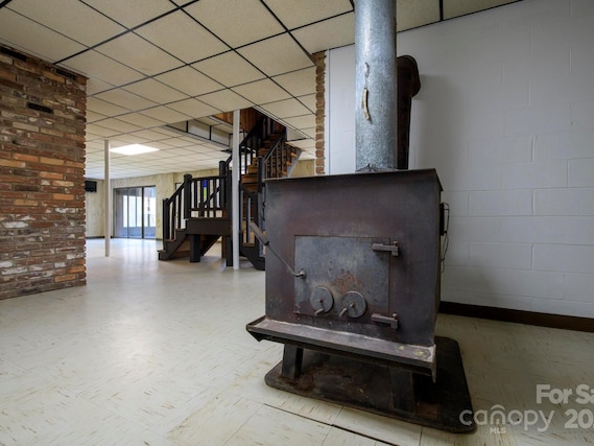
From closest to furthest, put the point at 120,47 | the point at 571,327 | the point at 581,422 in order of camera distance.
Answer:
the point at 581,422, the point at 571,327, the point at 120,47

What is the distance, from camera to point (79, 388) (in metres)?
1.50

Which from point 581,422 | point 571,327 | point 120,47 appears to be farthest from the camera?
point 120,47

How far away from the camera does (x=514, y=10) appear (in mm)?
2293

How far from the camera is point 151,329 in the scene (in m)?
2.26

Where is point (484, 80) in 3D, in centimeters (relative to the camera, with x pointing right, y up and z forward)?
(163, 123, 239)

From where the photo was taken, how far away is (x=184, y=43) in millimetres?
2991

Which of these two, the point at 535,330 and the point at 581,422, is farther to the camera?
the point at 535,330

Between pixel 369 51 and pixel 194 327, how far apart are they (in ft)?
7.43

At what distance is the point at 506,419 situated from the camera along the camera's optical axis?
120cm

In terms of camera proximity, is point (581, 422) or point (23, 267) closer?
point (581, 422)

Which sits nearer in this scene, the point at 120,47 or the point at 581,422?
the point at 581,422

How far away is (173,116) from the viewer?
5.11 meters

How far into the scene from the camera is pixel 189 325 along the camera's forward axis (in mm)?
2341

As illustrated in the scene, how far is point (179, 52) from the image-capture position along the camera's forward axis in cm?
317

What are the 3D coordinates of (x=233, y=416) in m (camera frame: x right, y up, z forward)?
(-0.28, -0.85, 1.27)

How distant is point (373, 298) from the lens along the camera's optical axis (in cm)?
131

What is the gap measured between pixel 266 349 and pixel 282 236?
866mm

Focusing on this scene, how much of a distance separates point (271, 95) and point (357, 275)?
3.58m

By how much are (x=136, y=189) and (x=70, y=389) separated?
12.8 meters

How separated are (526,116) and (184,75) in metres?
3.72

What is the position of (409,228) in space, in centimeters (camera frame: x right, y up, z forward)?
(50, -2, 124)

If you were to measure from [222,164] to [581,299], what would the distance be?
5.86 m
